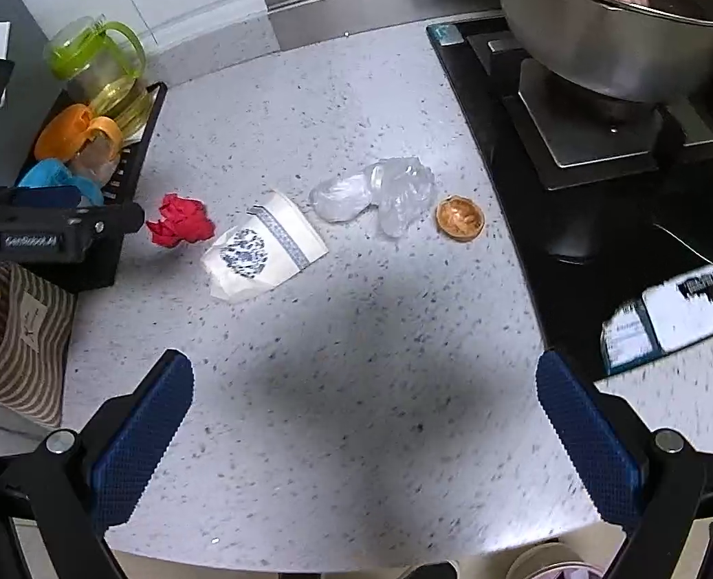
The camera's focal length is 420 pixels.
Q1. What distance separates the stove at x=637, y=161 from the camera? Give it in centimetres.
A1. It's 28.6 cm away.

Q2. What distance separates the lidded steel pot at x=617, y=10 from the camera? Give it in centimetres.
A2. Its depth is about 17.2 cm.

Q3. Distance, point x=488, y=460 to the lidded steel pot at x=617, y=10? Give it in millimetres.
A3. The distance is about 284 mm.

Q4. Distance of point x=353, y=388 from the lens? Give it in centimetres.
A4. Estimated at 27.8 cm.

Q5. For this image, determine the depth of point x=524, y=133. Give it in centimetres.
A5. That's 32.1 cm.

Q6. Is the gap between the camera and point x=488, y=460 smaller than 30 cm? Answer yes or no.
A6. Yes.

